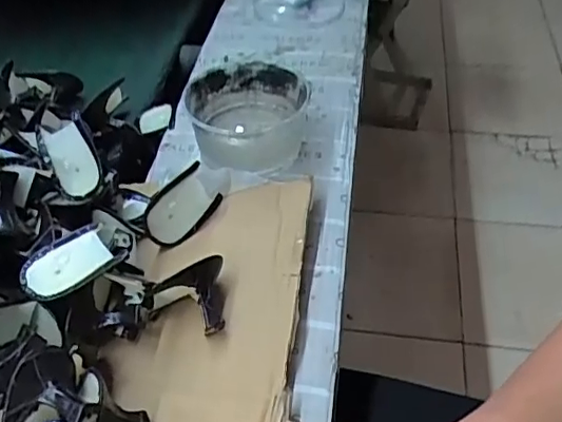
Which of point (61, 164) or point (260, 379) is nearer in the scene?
point (260, 379)

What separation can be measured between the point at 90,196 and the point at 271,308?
0.173 metres

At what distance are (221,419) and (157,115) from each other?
0.376m

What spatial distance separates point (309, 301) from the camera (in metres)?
0.469

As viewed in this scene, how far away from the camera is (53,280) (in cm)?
40.4

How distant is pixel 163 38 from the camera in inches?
30.25

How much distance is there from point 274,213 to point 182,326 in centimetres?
13.1

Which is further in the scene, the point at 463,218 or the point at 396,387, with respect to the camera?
the point at 463,218

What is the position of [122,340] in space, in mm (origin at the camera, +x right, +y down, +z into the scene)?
(-115, 94, 436)

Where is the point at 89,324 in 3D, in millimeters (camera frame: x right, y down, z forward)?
(-136, 80, 423)

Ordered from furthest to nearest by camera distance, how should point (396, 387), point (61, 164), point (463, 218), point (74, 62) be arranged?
point (463, 218) > point (74, 62) > point (396, 387) > point (61, 164)

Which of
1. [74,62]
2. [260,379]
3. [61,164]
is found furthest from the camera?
[74,62]

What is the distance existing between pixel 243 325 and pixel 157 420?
0.297 feet

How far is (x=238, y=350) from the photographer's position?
1.408 feet

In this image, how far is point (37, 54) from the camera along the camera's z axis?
0.800 metres

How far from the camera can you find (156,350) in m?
0.435

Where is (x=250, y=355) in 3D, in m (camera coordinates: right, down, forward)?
(-0.022, 0.101, 0.425)

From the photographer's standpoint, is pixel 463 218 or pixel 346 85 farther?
pixel 463 218

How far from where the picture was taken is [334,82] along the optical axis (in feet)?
2.254

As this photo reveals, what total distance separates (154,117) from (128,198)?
15.1 cm

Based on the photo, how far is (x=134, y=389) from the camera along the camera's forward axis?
0.414 meters

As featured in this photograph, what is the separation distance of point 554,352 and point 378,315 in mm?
1434

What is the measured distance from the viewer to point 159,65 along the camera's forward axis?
2.405 feet
